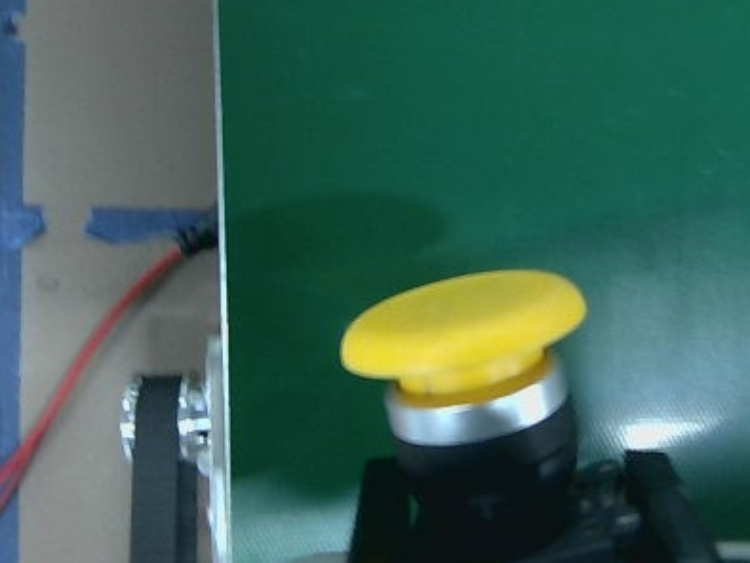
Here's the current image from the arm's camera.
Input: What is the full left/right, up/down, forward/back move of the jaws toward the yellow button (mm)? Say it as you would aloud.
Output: left: ten millimetres, up: thirty-nine millimetres, back: twenty-three millimetres
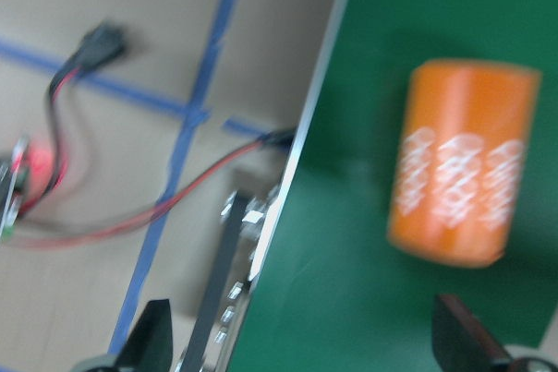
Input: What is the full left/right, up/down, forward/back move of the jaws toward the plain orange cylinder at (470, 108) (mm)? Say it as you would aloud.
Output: right: seventy-six millimetres, up: seventy-four millimetres, forward: thirty-one millimetres
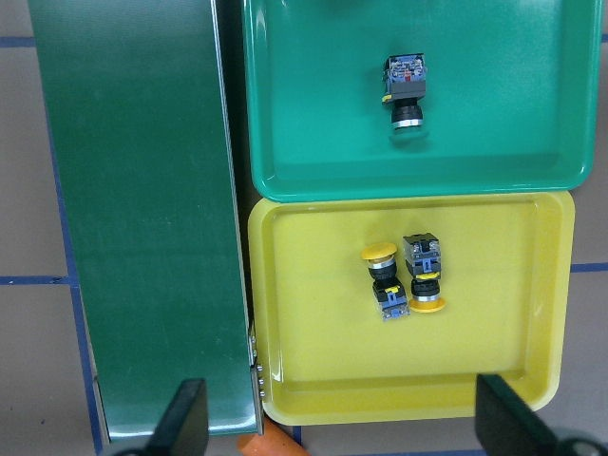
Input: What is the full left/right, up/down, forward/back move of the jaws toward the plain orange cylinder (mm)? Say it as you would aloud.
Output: left: forty-seven millimetres, down: two hundred fifteen millimetres, forward: three hundred twenty millimetres
